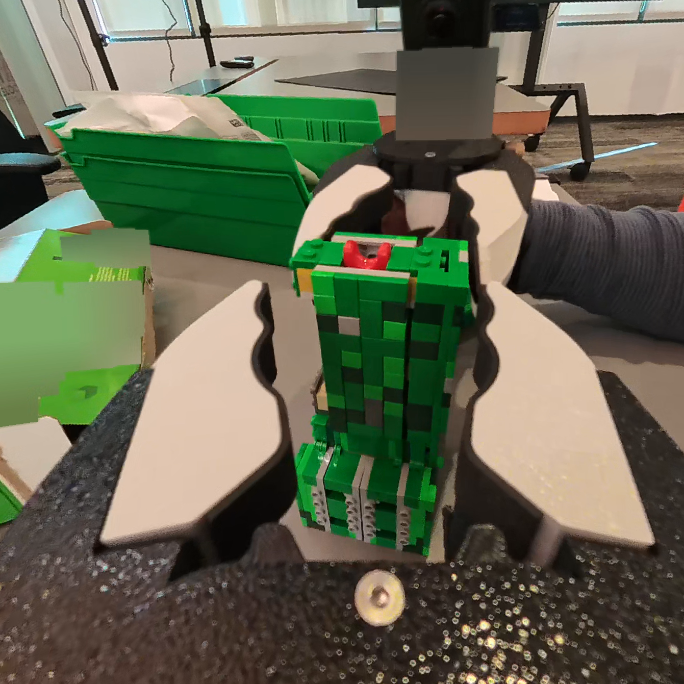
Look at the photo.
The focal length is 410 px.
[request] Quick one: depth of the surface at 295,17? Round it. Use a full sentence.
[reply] The camera is separated from the surface at 295,17 by 3.24 m.
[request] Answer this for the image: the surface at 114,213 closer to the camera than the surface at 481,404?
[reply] no
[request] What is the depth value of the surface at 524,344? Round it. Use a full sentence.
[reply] The distance between the lens and the surface at 524,344 is 0.09 m.
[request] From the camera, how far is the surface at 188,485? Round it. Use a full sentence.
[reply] The range from the camera to the surface at 188,485 is 0.07 m.
